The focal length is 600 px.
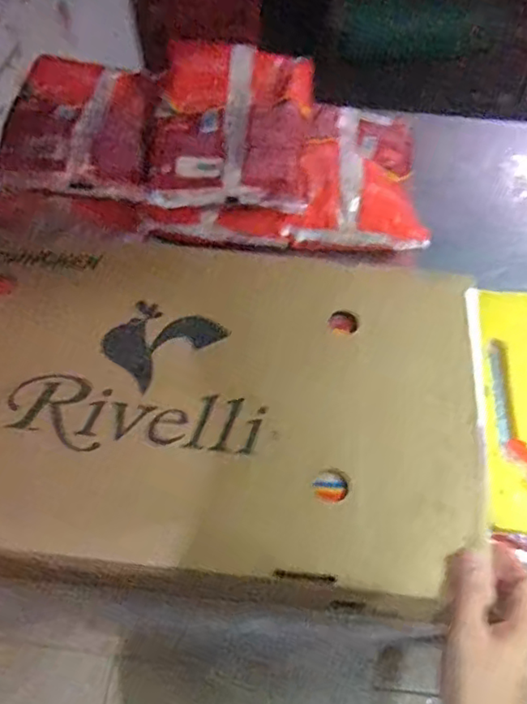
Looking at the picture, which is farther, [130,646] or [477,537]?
[130,646]

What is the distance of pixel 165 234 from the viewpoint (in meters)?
0.749

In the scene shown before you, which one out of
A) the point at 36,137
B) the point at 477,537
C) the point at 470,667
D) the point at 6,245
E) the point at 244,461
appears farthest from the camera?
the point at 36,137

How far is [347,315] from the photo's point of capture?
580mm

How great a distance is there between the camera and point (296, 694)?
1.305 meters

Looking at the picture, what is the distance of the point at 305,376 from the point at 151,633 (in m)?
1.077

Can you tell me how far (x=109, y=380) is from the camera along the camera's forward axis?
0.538 meters

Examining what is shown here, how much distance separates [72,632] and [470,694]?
129.9 centimetres

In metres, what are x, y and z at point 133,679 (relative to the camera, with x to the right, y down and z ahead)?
(-0.294, 0.738, 1.338)

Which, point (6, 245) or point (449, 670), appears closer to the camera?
point (449, 670)

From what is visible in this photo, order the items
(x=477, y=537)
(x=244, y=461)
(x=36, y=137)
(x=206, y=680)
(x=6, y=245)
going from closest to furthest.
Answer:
(x=477, y=537), (x=244, y=461), (x=6, y=245), (x=36, y=137), (x=206, y=680)

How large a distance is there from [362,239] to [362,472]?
36.4 centimetres

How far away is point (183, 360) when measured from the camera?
0.551 metres

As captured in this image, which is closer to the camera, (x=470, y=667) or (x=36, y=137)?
(x=470, y=667)

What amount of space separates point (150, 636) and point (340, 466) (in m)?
1.083

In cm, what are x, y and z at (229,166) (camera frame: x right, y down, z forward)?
(-3.9, -21.2, 70.7)

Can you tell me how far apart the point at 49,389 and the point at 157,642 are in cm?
103.1

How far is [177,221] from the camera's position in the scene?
0.736m

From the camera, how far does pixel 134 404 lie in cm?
52.5

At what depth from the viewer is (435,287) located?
0.604m

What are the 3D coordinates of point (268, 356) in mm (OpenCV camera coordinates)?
(5, 5, 548)

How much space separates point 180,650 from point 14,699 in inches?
16.08

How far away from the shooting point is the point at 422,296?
595 mm
